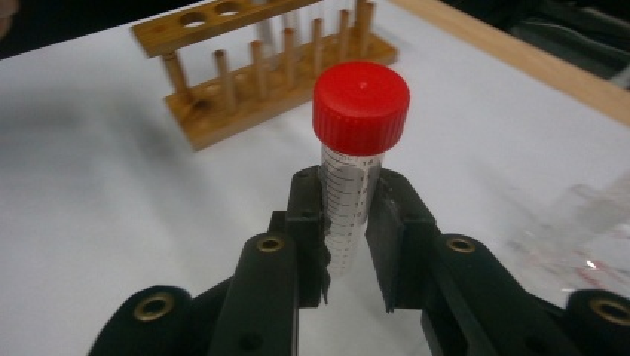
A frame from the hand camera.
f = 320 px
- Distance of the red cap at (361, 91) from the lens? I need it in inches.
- 2.5 inches
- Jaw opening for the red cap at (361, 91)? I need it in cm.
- 1.8 centimetres
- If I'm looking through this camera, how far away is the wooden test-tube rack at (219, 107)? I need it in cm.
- 29.3 centimetres
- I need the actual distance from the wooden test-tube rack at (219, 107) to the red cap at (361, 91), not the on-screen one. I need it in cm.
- 25.3 centimetres
